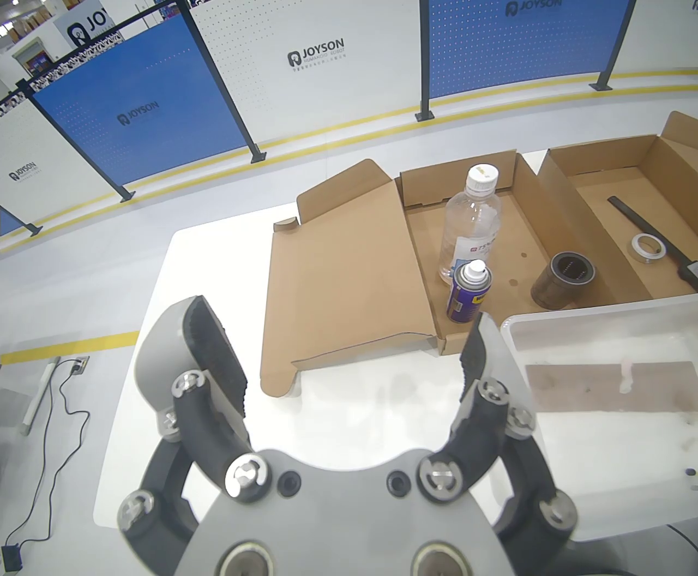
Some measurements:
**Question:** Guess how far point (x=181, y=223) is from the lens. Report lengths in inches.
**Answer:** 82.1

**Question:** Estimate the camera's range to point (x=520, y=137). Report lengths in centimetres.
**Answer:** 173.2

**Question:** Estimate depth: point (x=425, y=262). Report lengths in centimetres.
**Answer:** 44.4

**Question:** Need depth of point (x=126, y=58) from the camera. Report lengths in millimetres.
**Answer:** 1649

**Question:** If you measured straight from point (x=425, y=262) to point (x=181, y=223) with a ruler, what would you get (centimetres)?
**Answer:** 226.9

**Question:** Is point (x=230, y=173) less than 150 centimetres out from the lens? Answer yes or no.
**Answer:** no

